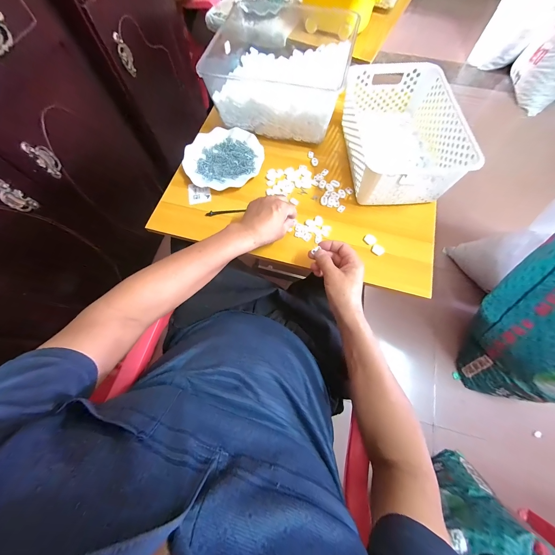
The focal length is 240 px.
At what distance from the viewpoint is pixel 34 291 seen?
23.09 inches

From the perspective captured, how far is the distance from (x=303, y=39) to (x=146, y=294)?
945 mm

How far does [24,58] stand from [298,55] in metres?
0.60

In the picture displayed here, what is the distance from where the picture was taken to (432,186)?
1.568 ft

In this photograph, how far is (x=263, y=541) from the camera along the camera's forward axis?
0.549 ft

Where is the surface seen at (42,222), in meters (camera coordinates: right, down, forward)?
(-0.556, -0.130, 0.559)

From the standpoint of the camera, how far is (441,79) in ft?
1.66

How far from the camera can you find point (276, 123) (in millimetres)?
547

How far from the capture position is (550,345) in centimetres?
60.7

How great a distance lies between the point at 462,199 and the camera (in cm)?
171.2

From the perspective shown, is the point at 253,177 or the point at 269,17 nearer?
the point at 253,177

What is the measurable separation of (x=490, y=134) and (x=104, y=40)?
2004mm

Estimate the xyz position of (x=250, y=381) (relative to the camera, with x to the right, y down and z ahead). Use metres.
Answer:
(-0.035, 0.133, 0.301)

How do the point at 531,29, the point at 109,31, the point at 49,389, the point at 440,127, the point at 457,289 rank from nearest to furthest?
1. the point at 49,389
2. the point at 440,127
3. the point at 109,31
4. the point at 457,289
5. the point at 531,29

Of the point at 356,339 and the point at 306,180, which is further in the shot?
the point at 306,180

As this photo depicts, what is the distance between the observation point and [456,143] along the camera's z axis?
18.10 inches

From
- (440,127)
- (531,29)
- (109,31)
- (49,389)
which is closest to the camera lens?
(49,389)

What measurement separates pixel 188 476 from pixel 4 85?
0.74m

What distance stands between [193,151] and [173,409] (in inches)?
21.72

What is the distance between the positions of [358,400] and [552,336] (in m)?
0.62

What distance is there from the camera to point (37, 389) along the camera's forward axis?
210 millimetres

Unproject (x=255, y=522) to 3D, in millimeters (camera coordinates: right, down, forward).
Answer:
(-16, 181, 174)
